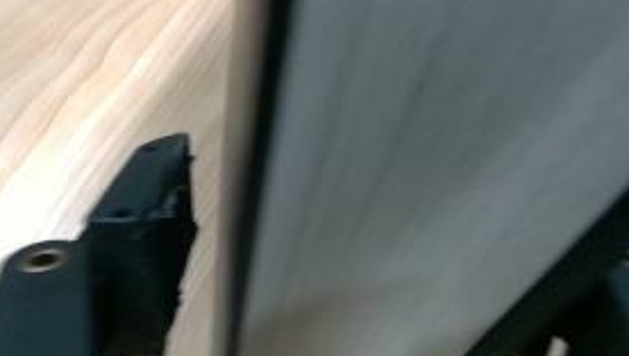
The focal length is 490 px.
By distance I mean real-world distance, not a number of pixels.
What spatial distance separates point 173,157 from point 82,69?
0.18 meters

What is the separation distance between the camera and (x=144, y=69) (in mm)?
248

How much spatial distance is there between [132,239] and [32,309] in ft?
0.06

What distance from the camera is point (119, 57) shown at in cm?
25.0

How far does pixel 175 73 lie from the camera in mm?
249

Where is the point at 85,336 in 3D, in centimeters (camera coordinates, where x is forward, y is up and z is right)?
(5.9, -2.0, -2.8)

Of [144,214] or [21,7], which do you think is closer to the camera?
[144,214]

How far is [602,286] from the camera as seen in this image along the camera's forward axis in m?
0.07

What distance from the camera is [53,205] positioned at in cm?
17.8

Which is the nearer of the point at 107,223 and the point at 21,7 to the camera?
the point at 107,223

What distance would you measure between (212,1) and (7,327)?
11.13 inches

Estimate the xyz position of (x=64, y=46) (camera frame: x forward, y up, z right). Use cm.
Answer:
(25.0, 6.9, -13.2)

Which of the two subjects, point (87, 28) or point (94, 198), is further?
point (87, 28)

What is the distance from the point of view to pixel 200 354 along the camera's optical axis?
0.15 metres

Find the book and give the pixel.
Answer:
[475, 141]

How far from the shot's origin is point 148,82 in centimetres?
24.0

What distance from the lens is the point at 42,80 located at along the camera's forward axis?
0.747 ft

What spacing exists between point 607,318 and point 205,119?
190mm
